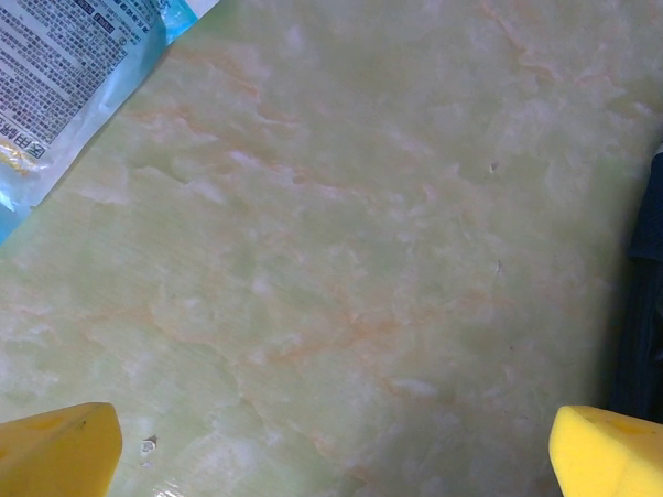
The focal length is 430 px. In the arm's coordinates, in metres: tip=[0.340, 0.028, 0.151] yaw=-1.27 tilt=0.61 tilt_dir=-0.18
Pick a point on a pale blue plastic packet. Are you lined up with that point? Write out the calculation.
Pale blue plastic packet: at (61, 63)
Where the gripper would land, going straight down: (255, 325)
Error right in the picture: about -0.088 m
Error up in the picture: about 0.117 m
Picture right, in the arm's axes = (cos(yaw), sin(yaw)) = (cos(-1.27), sin(-1.27)) = (0.296, -0.955)
Picture up, in the arm's axes = (-sin(yaw), cos(yaw)) = (0.955, 0.296)
Move = error right * picture right + error up * picture up = -0.088 * (0.296, -0.955) + 0.117 * (0.955, 0.296) = (0.086, 0.119) m
Target = tip + move = (0.340, 0.028) + (0.086, 0.119) = (0.426, 0.147) m
Distance to move = sqrt(0.086^2 + 0.119^2) = 0.147 m
Lined up (within 0.02 m)? 0.147 >= 0.02, so no
